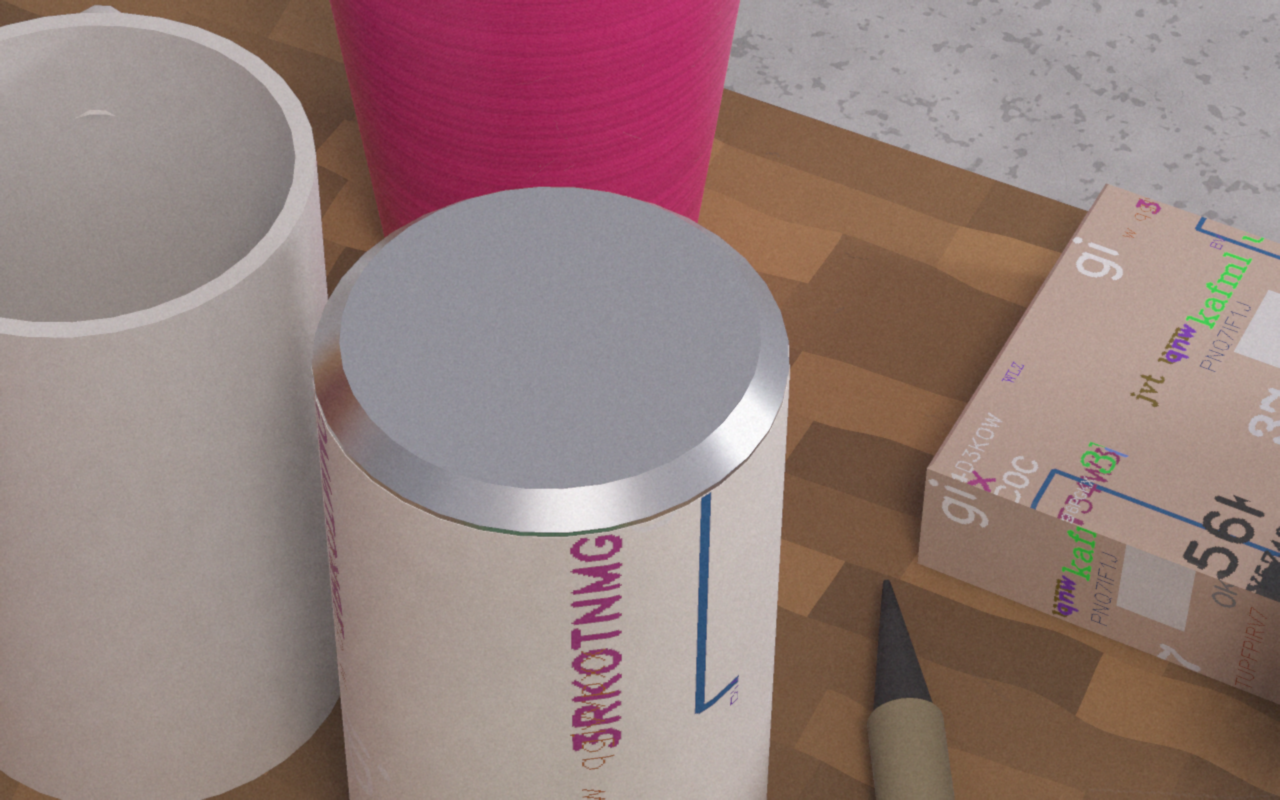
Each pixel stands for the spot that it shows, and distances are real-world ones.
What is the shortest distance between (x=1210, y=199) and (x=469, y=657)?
1361mm

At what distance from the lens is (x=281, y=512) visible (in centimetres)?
54.7

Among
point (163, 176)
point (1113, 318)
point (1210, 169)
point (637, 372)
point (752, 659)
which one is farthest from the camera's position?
point (1210, 169)

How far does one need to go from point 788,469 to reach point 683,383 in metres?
0.156

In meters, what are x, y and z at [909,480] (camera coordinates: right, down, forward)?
(0.048, 0.014, 0.630)

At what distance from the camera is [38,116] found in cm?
55.5

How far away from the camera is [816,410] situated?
25.27 inches

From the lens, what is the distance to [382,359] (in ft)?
1.579

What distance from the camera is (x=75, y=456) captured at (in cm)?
51.7

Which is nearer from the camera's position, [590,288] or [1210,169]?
[590,288]

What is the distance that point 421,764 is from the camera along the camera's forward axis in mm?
512

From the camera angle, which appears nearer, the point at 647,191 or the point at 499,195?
the point at 499,195

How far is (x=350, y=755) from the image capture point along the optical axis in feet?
1.764

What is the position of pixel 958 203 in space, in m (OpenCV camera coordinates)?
(0.061, -0.038, 0.679)

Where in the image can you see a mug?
(157,413)

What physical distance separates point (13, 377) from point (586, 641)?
93 millimetres

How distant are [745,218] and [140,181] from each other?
0.484ft

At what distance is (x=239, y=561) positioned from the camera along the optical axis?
1.790 ft
